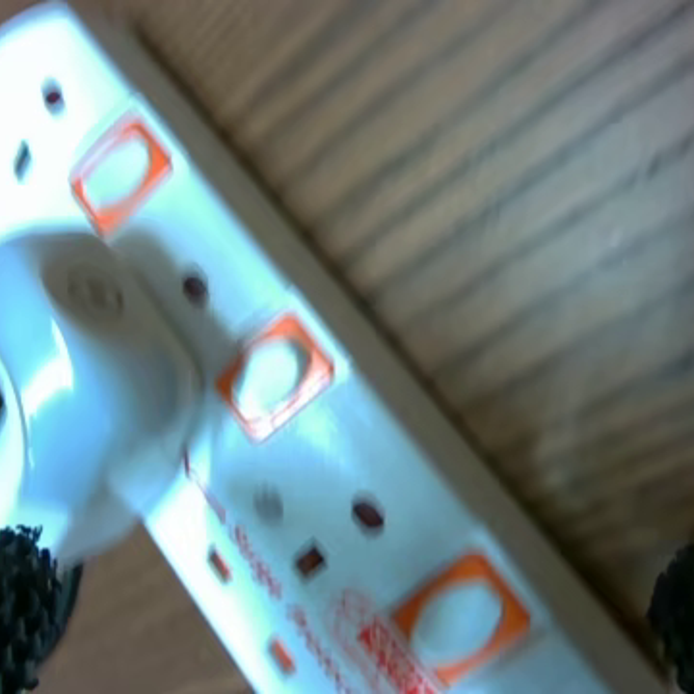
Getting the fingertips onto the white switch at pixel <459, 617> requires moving 0.6 inches to the right, 0.6 inches down and 0.2 inches forward.
